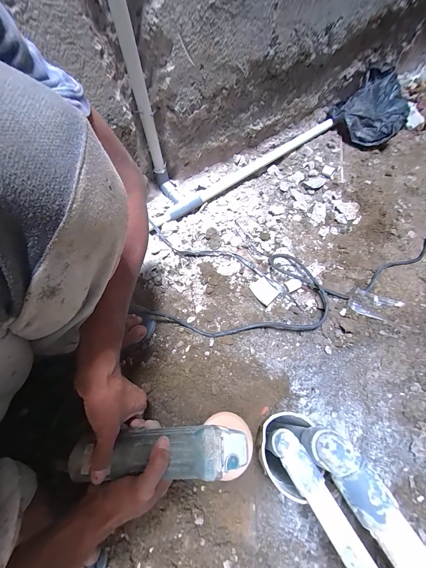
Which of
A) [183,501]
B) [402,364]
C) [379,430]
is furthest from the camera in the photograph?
[402,364]

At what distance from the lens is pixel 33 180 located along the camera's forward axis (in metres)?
0.11

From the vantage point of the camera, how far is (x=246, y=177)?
71.9 centimetres

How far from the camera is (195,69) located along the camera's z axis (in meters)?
0.47

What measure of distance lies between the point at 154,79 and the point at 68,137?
0.47 meters

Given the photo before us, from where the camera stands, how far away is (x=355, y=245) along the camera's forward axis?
617 millimetres

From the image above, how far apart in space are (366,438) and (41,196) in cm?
58.3

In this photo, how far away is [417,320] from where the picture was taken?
20.05 inches

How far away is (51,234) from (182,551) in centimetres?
47.6

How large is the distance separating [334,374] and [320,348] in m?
0.06

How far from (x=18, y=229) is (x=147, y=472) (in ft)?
1.05

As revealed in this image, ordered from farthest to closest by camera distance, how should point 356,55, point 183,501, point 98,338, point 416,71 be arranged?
1. point 416,71
2. point 356,55
3. point 183,501
4. point 98,338

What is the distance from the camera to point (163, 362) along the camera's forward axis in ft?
1.54

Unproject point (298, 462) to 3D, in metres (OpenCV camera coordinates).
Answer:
(0.123, 0.257, 0.339)

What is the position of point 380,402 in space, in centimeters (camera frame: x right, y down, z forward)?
(31.8, 22.5, 44.5)

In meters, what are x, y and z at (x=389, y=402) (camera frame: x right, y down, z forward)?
(0.332, 0.224, 0.442)

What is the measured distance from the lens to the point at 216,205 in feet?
2.19

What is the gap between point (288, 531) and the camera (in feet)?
1.27

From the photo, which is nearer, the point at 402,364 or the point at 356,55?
the point at 402,364

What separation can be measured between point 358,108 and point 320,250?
58.0cm

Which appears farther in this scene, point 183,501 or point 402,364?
point 402,364

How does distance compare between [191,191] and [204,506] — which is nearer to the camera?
[204,506]

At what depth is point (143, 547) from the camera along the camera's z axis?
34.1 centimetres
